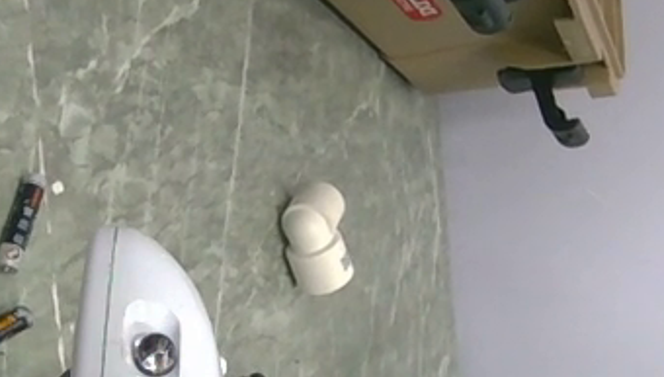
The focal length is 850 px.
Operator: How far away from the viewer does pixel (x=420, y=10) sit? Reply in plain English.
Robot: The distance between the lens and pixel (x=420, y=10) is 640 mm.
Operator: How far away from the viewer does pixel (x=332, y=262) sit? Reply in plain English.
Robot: The distance between the lens and pixel (x=332, y=262) is 536 mm.
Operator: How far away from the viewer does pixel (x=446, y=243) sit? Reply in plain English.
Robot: The distance between the lens and pixel (x=446, y=243) is 887 mm.
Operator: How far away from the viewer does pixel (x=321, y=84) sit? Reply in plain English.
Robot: The distance between the lens and pixel (x=321, y=84) is 629 mm.
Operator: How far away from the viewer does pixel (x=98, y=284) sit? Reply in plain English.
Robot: The distance between the lens and pixel (x=98, y=284) is 109 mm.
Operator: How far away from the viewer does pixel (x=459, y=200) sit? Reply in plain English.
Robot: The distance between the lens and pixel (x=459, y=200) is 917 mm.
